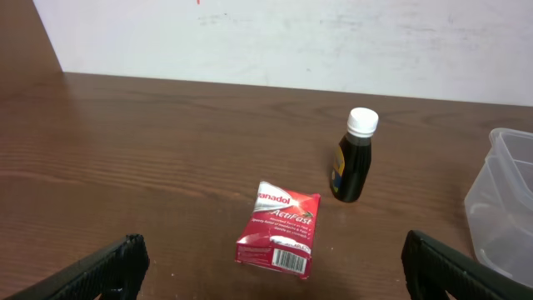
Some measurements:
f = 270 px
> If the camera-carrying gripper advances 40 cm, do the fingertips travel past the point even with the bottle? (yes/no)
yes
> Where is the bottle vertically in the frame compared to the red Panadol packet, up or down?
up
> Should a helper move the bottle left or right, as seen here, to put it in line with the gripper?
left
